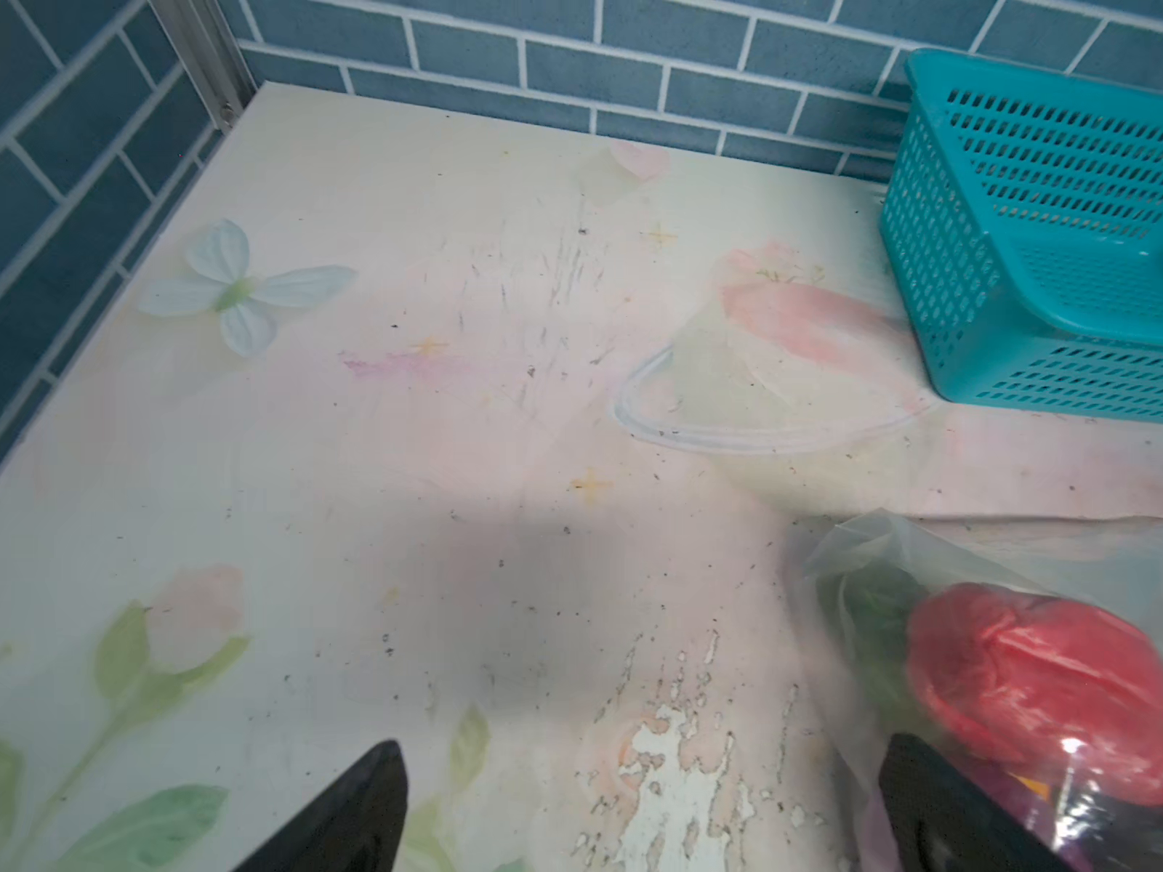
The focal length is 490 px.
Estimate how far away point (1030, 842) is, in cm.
6.6
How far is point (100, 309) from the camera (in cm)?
35.0
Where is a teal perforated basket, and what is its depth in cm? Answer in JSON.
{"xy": [1120, 234], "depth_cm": 46.8}
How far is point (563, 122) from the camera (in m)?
0.465
